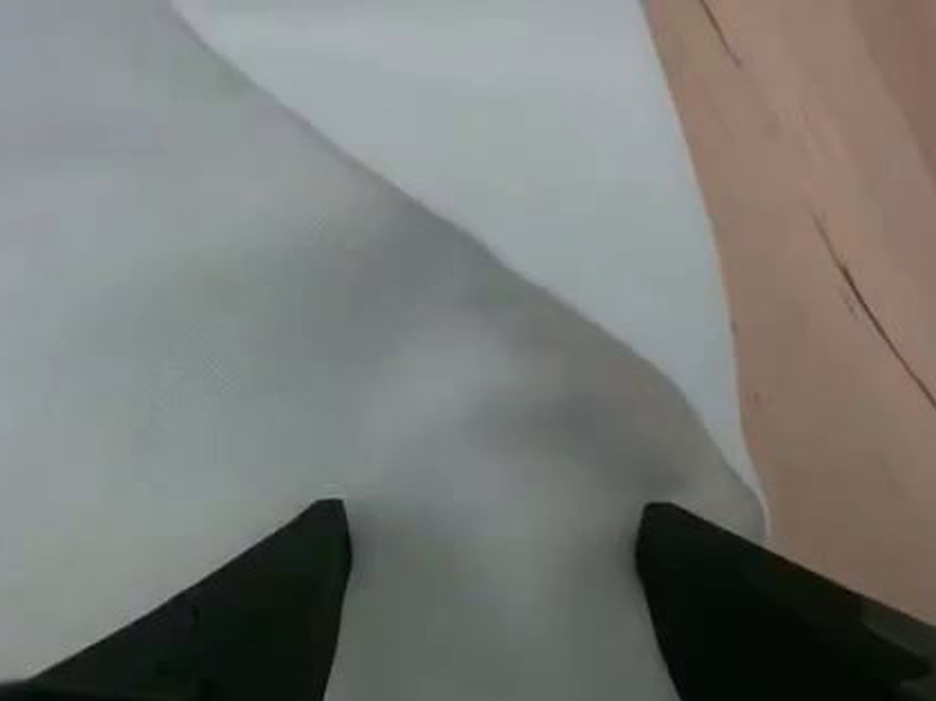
In the left-right direction, how far is the cloth at column 153, row 335 from the fingers (cm)? Roughly is fine. Just the number. Use signs: + is right. Answer: -5
Give me the depth of the cloth at column 153, row 335. Report lengths in cm. Roughly is fine. Just the number. Answer: 11
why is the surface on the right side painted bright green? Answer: it isn't green, it's a light brown, wood-like surface with dark cracks or grain lines.
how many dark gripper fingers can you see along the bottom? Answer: two fingers
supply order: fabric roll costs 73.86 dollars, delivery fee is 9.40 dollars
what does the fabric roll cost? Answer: the fabric roll costs 73.86 dollars.
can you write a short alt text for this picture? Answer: a robot gripper hovers over a pale, folded piece of fabric lying on a brown wood-like surface.
